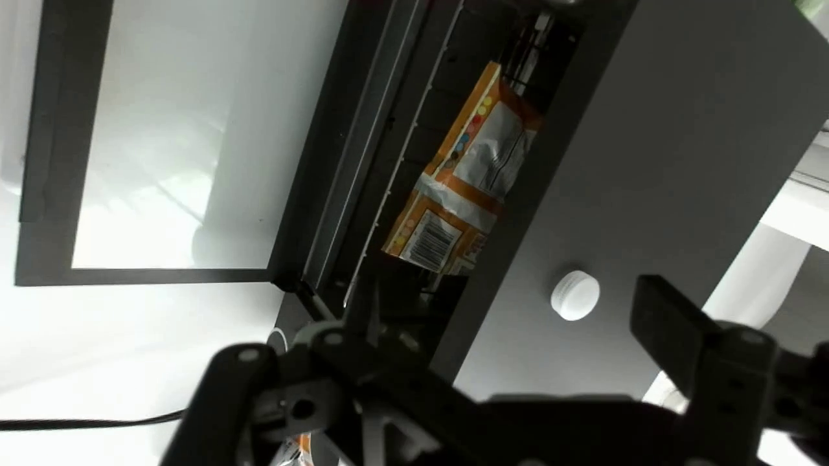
Prompt: Judging by the image, how wide do you think the round white cap is, in inches? Just the number.
Response: 1.0

